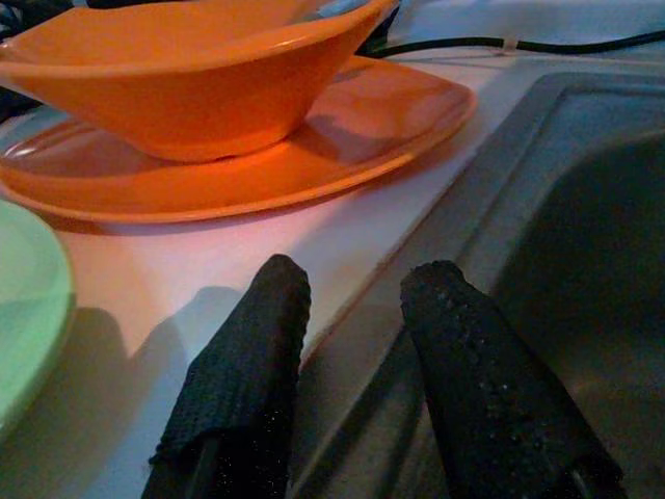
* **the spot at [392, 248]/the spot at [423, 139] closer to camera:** spot at [392, 248]
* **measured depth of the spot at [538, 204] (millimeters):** 156
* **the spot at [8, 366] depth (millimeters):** 89
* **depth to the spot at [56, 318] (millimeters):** 103
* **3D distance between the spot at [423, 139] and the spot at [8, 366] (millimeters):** 150
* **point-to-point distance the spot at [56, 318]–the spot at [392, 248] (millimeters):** 98
